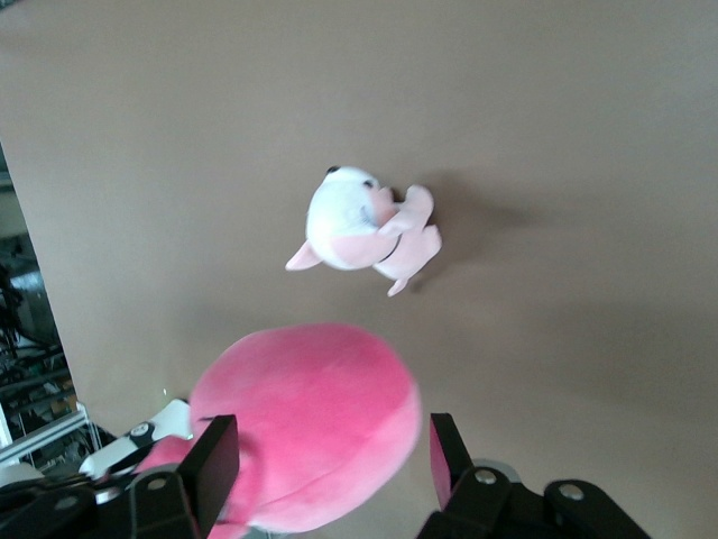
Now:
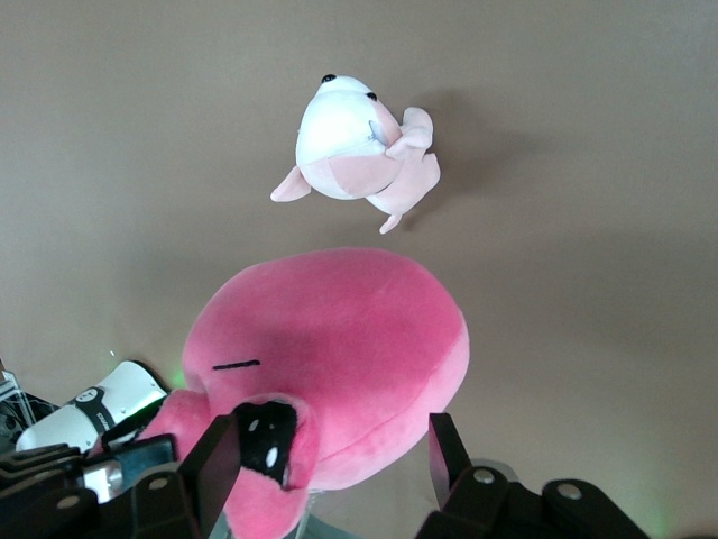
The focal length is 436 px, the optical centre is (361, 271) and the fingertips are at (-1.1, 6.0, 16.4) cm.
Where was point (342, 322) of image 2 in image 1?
[293, 391]
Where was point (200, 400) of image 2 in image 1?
[184, 444]
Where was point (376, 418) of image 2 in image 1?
[313, 473]
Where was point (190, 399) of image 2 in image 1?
[177, 442]
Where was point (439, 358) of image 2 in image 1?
[376, 427]
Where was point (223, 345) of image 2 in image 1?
[209, 401]
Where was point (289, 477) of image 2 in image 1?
[228, 514]
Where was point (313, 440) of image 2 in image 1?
[252, 486]
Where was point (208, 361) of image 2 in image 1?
[198, 412]
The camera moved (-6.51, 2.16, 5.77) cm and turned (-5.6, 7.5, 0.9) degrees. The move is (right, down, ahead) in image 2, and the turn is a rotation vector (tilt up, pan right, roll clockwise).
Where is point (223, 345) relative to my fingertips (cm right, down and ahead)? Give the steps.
Match in image 1: (209, 401)
Lens distortion: small
Without the rotation = (209, 401) rotated by (5.6, -7.5, -0.9) degrees = (148, 364)
Disparity in x = 148 - 223 = -75 px
Pixels from centre = 148 - 361 = -213 px
Depth = (focal length * move right - pixels from centre * move ahead) / disparity = (436 * (-6.51) - (-213) * 5.77) / (-75) = (-2838.36 - (-1229.01)) / (-75) = -1609.35 / (-75) = 21.5 cm
Right of the camera = (x - centre x) * depth / focal length = (223 - 361) * 21.5 / 436 = -6.8 cm
Down from the camera = (y - centre y) * depth / focal length = (345 - 271) * 21.5 / 436 = 3.6 cm
From the fingertips = (right, down, depth) - fingertips = (-6.8, 3.6, 21.5) - (-1.1, 6.0, 16.4) = (-5.7, -2.4, 5.1) cm
Between the fingers? no
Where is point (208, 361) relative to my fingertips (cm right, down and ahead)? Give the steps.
Match in image 1: (198, 412)
Lens distortion: small
Without the rotation = (198, 412) rotated by (5.6, -7.5, -0.9) degrees = (137, 376)
Disparity in x = 137 - 208 = -71 px
Pixels from centre = 137 - 361 = -224 px
Depth = (focal length * move right - pixels from centre * move ahead) / disparity = (436 * (-6.51) - (-224) * 5.77) / (-71) = (-2838.36 - (-1292.48)) / (-71) = -1545.88 / (-71) = 21.8 cm
Right of the camera = (x - centre x) * depth / focal length = (208 - 361) * 21.8 / 436 = -7.7 cm
Down from the camera = (y - centre y) * depth / focal length = (361 - 271) * 21.8 / 436 = 4.5 cm
From the fingertips = (right, down, depth) - fingertips = (-7.7, 4.5, 21.8) - (-1.1, 6.0, 16.4) = (-6.6, -1.5, 5.4) cm
Between the fingers? no
